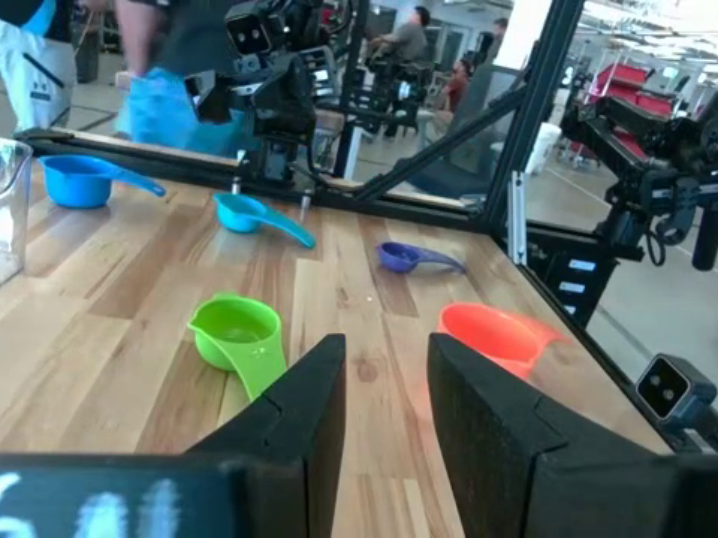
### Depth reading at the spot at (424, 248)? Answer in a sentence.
The spot at (424, 248) is at a depth of 27.3 in.

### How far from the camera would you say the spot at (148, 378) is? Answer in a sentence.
The distance between the lens and the spot at (148, 378) is 13.4 in.

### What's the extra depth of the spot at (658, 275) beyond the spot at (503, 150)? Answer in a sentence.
The distance from the camera to the spot at (658, 275) exceeds that to the spot at (503, 150) by 111.5 in.

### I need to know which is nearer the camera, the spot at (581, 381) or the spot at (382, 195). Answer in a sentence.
The nearer to the camera, of the spot at (581, 381) and the spot at (382, 195), is the spot at (581, 381).

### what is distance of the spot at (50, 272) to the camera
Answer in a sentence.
The picture puts the spot at (50, 272) at a depth of 17.1 in.

